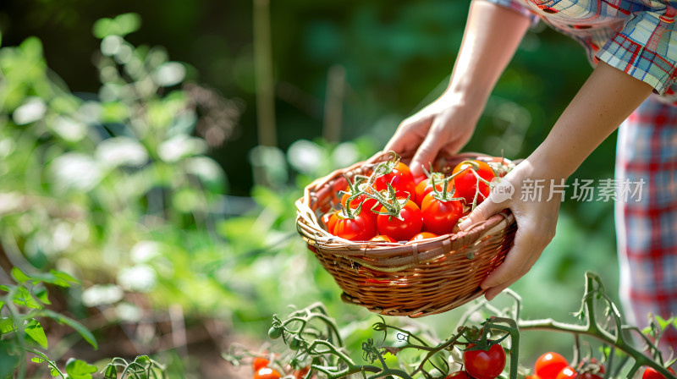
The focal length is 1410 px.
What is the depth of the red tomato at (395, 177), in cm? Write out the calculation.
Edge pixels: (373, 184), (416, 184)
Physical size ≈ 5.2 cm
Size in the image = 416 − 373 = 43 px
Depth = focal length × physical size ÷ size in the image = 1410 × 5.2 ÷ 43 = 170.5 cm
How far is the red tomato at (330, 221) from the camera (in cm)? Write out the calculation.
Edge pixels: (336, 210), (329, 233)
Physical size ≈ 2.8 cm
Size in the image = √((336 − 329)² + (233 − 210)²) = 24 px
Depth = focal length × physical size ÷ size in the image = 1410 × 2.8 ÷ 24 = 164.5 cm
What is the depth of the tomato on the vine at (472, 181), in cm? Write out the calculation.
Edge pixels: (477, 160), (477, 204)
Physical size ≈ 5.4 cm
Size in the image = 204 − 160 = 44 px
Depth = focal length × physical size ÷ size in the image = 1410 × 5.4 ÷ 44 = 173.0 cm
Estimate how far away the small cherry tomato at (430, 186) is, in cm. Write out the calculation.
Edge pixels: (416, 203), (449, 177)
Physical size ≈ 5.1 cm
Size in the image = √((449 − 416)² + (203 − 177)²) = 42 px
Depth = focal length × physical size ÷ size in the image = 1410 × 5.1 ÷ 42 = 171.2 cm
